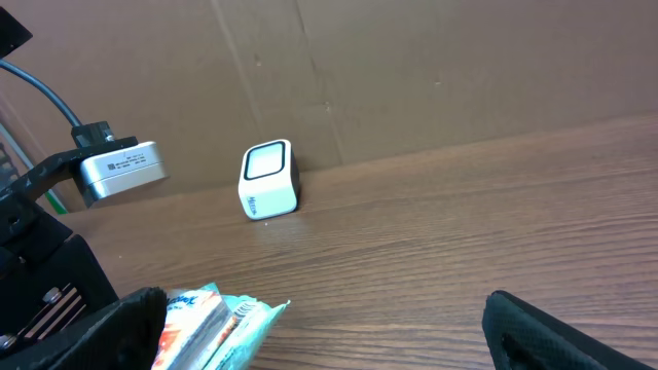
Q1. how much further is the spot at (513,104) than the spot at (314,242) from the cam
In millimetres, please. Roughly is fine. Spell it out.
A1. eighty-five millimetres

Q2. What's the camera depth reading for the spot at (435,47) in millimetres? Roughly is fine. Spell it out.
A2. five hundred twenty-one millimetres

Q3. Depth to the spot at (46,198), please. In millimetres, please. Roughly is fine. Spell it out.
A3. eight hundred ninety-four millimetres

Q4. From where the camera stands, is the spot at (634,34) or the spot at (131,44) closer?
A4. the spot at (634,34)

